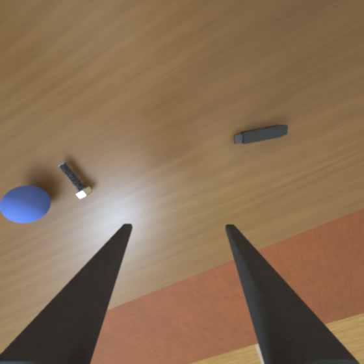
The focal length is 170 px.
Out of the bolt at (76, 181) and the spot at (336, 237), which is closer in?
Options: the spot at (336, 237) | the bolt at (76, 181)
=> the bolt at (76, 181)
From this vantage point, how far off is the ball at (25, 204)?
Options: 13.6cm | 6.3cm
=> 13.6cm
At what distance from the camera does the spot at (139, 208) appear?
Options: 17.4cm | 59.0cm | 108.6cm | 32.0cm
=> 17.4cm
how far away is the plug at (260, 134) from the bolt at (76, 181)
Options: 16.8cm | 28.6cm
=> 16.8cm
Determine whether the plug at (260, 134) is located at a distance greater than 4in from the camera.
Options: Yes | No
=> Yes
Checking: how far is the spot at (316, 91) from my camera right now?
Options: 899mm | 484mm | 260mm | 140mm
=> 140mm
